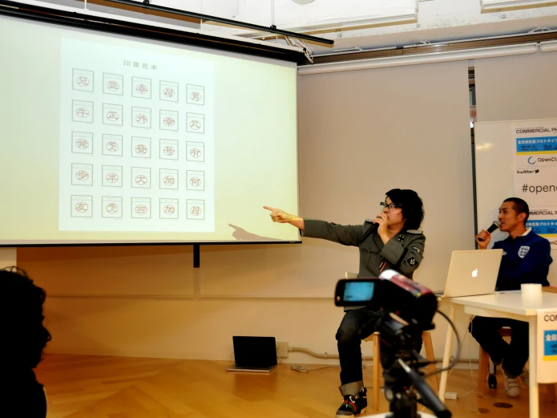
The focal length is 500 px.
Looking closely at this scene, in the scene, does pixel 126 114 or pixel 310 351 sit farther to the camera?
pixel 310 351

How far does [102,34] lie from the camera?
118 inches

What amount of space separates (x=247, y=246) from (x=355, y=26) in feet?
6.16

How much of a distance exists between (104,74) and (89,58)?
0.38 ft

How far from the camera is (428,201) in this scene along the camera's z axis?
3.86 meters

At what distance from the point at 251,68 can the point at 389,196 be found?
1.29 metres

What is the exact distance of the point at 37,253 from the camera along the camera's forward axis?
175 inches

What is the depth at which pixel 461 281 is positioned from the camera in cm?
248

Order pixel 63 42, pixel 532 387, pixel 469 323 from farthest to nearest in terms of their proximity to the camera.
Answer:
pixel 469 323
pixel 63 42
pixel 532 387

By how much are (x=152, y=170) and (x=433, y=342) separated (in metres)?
2.43

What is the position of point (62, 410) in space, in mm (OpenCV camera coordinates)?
(-1235, 1148, 2868)

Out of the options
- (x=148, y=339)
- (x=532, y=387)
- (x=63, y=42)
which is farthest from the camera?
(x=148, y=339)

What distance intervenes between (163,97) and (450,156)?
218 cm

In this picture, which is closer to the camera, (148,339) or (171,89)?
(171,89)

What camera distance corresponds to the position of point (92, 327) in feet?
14.2

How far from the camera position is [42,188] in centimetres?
278

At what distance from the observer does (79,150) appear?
2.89 metres

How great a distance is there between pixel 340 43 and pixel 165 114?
1.65m

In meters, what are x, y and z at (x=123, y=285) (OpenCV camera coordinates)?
(-1.31, 0.64, 4.26)

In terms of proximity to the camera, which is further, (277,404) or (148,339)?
(148,339)

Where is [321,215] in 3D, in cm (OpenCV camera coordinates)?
(35, 5, 404)

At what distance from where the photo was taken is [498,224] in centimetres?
355

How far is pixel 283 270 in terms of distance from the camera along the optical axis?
404 cm
